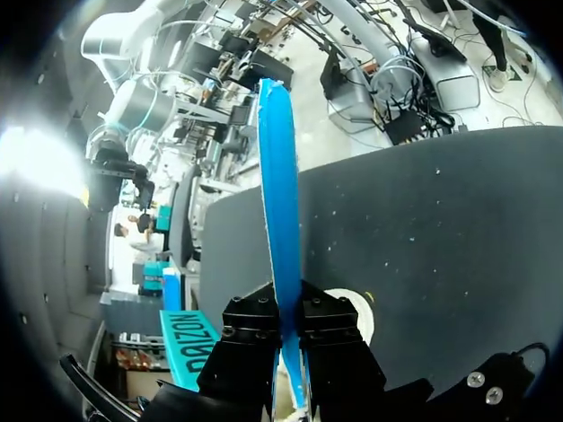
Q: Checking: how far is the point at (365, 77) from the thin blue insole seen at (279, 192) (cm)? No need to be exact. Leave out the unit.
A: 91
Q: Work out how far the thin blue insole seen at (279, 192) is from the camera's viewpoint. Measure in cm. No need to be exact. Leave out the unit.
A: 6
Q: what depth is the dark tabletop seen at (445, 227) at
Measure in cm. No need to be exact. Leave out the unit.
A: 12
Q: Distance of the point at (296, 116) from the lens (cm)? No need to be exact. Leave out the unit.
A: 159
